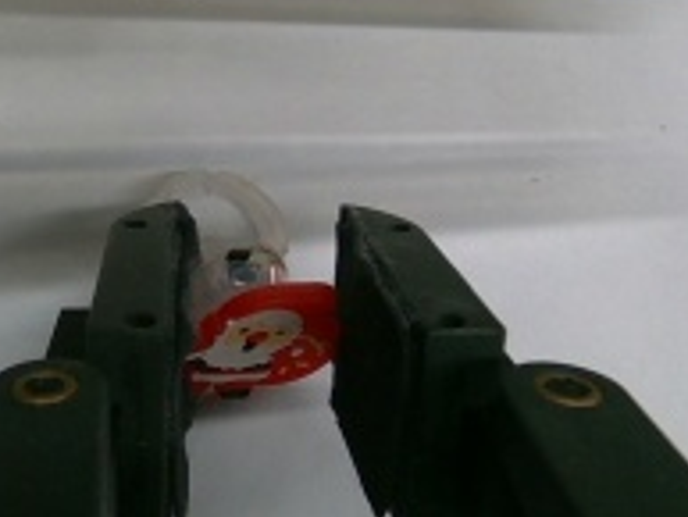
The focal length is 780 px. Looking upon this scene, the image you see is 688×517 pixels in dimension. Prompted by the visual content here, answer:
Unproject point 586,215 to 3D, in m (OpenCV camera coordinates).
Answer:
(0.043, -0.008, 0.150)

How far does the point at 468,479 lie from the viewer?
82 mm

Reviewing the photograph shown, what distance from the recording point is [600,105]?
0.160m

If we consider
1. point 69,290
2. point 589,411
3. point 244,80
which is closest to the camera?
point 589,411

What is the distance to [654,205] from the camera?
159 millimetres

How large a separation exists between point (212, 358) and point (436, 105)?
0.071 m

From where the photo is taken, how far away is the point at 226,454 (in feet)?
0.351

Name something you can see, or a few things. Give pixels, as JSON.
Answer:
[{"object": "clear plastic ring", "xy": [226, 208]}]

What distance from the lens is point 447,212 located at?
13.6 cm

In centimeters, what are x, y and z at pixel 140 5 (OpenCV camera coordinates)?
(-3.3, -4.1, 12.1)

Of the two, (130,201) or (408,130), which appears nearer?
(130,201)

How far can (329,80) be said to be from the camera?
0.133m

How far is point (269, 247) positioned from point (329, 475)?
0.117 ft

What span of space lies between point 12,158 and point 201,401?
4.4 centimetres

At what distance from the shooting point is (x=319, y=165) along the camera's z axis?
128 mm

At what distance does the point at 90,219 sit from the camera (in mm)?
108

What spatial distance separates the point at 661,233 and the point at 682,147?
0.069 ft

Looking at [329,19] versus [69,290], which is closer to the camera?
[69,290]
